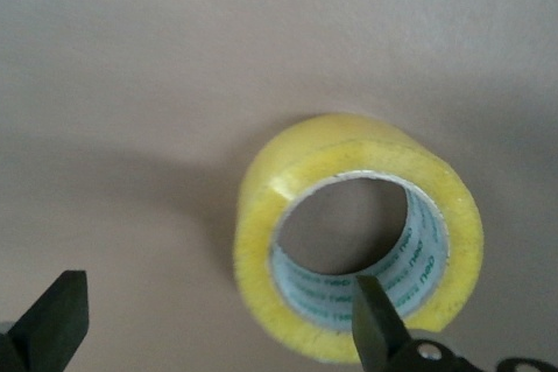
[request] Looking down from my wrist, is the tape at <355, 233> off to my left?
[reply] No.
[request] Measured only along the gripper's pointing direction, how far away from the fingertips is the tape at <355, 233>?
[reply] The tape at <355, 233>: 8.5 cm.
